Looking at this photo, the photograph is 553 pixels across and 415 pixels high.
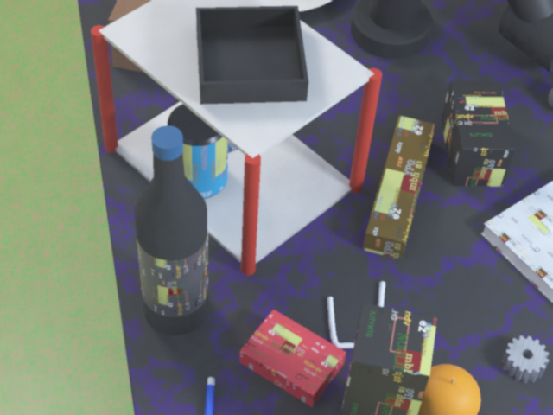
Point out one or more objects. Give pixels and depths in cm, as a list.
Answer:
- gear (525, 359): 121.0 cm
- box (477, 133): 135.3 cm

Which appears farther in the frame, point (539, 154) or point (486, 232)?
point (539, 154)

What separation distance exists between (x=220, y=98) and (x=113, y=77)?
0.359 m

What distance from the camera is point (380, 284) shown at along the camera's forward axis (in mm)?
1285

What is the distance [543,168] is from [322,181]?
0.300 metres

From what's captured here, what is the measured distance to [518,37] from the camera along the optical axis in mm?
1470

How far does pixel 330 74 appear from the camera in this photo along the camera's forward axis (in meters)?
1.218

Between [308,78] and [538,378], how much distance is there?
17.02 inches

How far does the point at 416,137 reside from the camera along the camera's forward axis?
54.91 inches

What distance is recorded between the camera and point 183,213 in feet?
3.541

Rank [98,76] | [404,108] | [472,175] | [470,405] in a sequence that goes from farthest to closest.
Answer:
1. [404,108]
2. [472,175]
3. [98,76]
4. [470,405]

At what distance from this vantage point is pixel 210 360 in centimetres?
121.7

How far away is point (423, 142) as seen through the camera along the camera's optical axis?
1.390 metres

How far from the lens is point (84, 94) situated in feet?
8.159

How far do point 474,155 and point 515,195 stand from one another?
0.295 ft

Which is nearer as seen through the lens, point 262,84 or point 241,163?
point 262,84

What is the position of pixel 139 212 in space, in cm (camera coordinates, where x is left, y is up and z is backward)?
(14.1, -0.5, -109.5)

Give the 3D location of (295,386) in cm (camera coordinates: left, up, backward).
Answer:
(-2.0, -19.8, -117.7)
